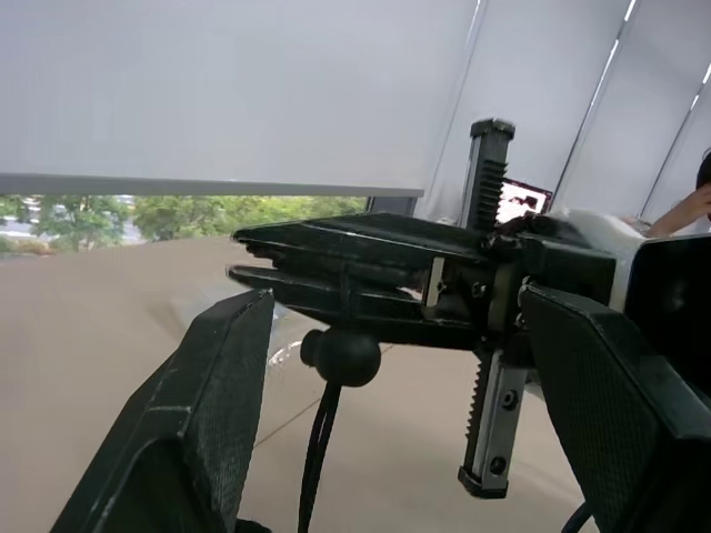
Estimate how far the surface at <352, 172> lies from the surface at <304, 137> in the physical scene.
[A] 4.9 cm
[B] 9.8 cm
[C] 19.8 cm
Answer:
[C] 19.8 cm
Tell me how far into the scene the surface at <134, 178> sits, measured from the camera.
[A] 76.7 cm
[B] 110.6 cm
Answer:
[A] 76.7 cm
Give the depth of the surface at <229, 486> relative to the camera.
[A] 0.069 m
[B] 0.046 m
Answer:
[A] 0.069 m
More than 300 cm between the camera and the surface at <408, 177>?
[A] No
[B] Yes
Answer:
[A] No
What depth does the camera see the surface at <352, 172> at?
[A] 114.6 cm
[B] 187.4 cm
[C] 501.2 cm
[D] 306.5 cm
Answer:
[A] 114.6 cm
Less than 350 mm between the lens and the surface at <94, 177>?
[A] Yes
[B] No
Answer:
[B] No
